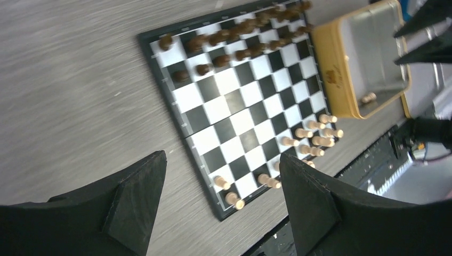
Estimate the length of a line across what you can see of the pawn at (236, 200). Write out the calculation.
True size ~ 3.2 cm
Opposite edges: (226, 194), (244, 206)
Apparent size = sqrt((244 - 226)**2 + (206 - 194)**2) = 22 px
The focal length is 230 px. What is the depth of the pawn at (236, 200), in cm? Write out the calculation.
Depth = focal length * true size / apparent size = 230 * 3.2 / 22 = 33.5 cm
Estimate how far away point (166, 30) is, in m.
0.293
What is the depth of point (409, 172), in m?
0.602
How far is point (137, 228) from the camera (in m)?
0.104
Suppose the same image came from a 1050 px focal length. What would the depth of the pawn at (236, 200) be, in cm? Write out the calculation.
Depth = focal length * true size / apparent size = 1050 * 3.2 / 22 = 152.7 cm
